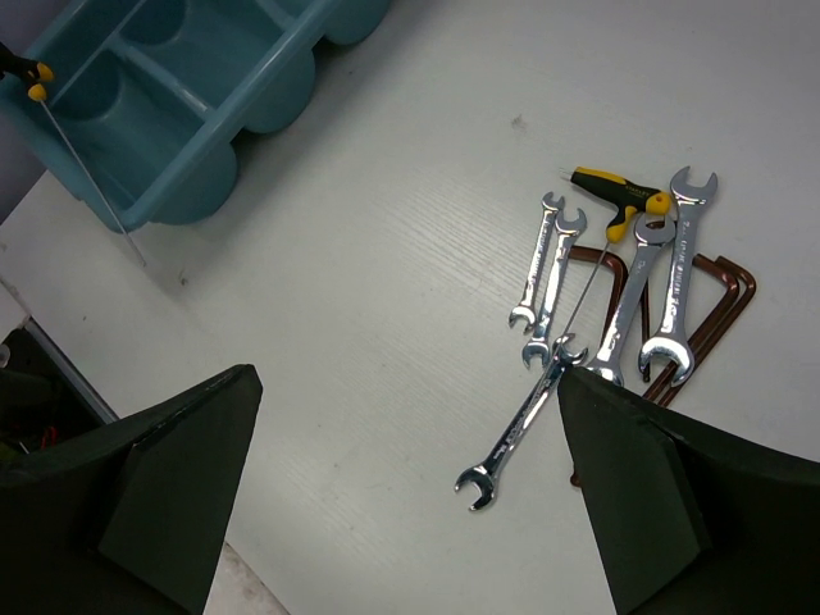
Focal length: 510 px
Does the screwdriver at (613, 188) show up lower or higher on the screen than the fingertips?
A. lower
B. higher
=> B. higher
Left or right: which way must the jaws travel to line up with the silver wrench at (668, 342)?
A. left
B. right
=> B. right
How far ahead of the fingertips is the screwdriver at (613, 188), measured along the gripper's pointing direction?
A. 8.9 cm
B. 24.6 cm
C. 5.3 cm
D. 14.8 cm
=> B. 24.6 cm
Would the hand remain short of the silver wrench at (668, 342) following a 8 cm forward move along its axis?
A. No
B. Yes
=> B. Yes
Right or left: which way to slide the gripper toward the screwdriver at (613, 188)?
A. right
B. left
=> A. right
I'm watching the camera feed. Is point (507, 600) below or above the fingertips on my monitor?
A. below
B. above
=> A. below
